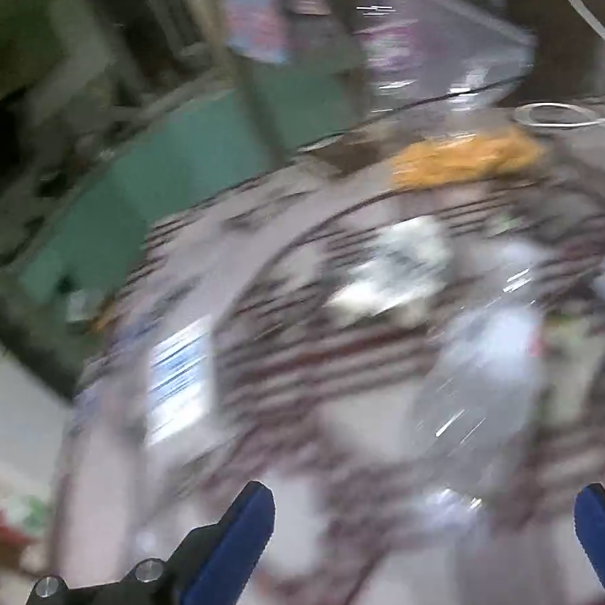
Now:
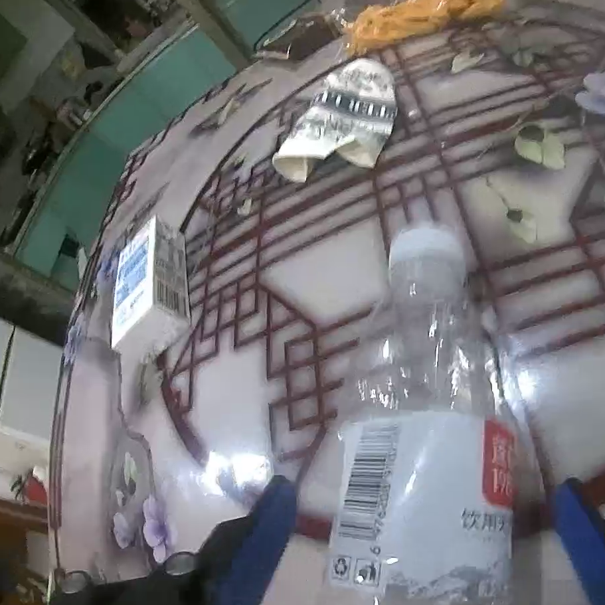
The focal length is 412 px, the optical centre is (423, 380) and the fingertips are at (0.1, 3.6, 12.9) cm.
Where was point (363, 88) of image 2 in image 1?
[416, 251]
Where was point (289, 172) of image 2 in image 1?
[343, 319]
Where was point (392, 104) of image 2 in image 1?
[440, 268]
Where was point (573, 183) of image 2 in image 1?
[588, 369]
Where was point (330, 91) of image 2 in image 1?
[386, 248]
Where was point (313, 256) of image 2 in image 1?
[362, 402]
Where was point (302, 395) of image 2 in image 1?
[352, 532]
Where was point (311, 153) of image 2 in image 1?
[367, 308]
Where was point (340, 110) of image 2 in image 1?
[394, 269]
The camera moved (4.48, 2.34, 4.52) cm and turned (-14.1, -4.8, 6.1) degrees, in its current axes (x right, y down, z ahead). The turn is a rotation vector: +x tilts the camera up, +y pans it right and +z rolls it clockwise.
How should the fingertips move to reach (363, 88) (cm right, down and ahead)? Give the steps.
In image 1: (416, 251)
Lens distortion: too large to triangulate
Depth ≈ 22.0 cm
Right of the camera ≈ -4.0 cm
Down from the camera ≈ -19.3 cm
From the fingertips = (right, down, depth) - fingertips = (-4.0, -19.3, 22.0) - (0.1, 3.6, 12.9) = (-4.1, -22.9, 9.1) cm
Between the fingers? no
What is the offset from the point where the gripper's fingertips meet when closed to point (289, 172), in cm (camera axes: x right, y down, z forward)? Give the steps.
In image 1: (343, 319)
Lens distortion: too large to triangulate
Depth ≈ 25.3 cm
Right of the camera ≈ -9.5 cm
Down from the camera ≈ -14.6 cm
From the fingertips = (right, down, depth) - fingertips = (-9.5, -14.6, 25.3) - (0.1, 3.6, 12.9) = (-9.6, -18.2, 12.4) cm
Between the fingers? no
